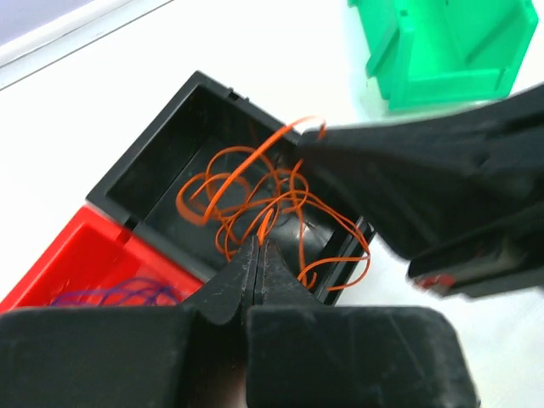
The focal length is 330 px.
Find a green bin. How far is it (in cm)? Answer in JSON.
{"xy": [440, 51], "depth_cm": 35.0}
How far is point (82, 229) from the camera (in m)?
0.206
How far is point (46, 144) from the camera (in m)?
0.294
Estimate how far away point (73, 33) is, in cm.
33.3
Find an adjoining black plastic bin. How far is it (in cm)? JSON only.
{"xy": [206, 118], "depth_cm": 27.5}
